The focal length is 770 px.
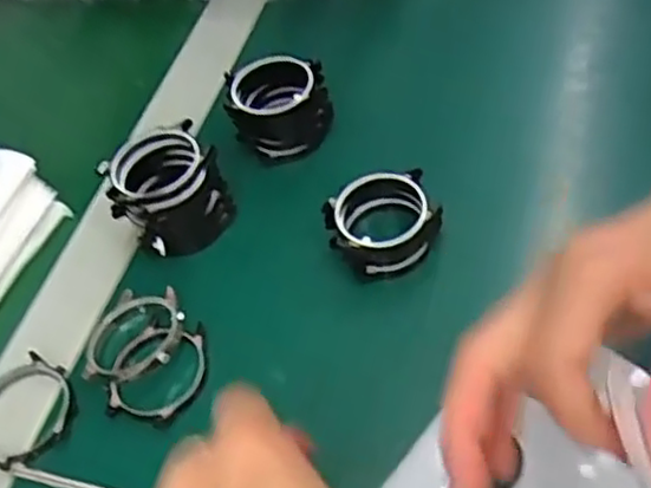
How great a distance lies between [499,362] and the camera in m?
0.231

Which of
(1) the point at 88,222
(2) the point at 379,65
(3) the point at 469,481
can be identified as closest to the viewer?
(3) the point at 469,481

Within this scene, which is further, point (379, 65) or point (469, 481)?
point (379, 65)

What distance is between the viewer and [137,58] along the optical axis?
62.1 centimetres

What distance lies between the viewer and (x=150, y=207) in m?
0.381

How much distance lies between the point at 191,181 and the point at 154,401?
108mm

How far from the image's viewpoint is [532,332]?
0.749 feet

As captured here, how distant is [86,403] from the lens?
0.375m

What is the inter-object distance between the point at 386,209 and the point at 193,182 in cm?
10.1

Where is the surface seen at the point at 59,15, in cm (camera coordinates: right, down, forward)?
(-20.4, -17.6, 60.3)

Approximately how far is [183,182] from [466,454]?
0.213 metres

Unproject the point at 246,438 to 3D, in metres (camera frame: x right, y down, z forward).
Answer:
(-0.023, 0.057, 0.228)

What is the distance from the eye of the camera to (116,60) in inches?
24.61

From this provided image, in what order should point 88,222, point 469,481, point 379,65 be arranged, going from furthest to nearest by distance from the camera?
point 379,65, point 88,222, point 469,481

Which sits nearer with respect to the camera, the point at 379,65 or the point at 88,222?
the point at 88,222

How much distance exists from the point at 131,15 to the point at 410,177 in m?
0.313

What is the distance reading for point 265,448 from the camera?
8.87 inches

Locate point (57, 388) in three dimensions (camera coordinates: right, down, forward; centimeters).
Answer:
(-12.7, 6.8, 37.8)

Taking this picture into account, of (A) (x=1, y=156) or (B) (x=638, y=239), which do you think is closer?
(B) (x=638, y=239)

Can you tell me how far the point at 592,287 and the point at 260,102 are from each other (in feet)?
0.917

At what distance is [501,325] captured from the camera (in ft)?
0.771

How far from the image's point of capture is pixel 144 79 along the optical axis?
635mm

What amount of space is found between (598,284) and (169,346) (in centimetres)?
22.2
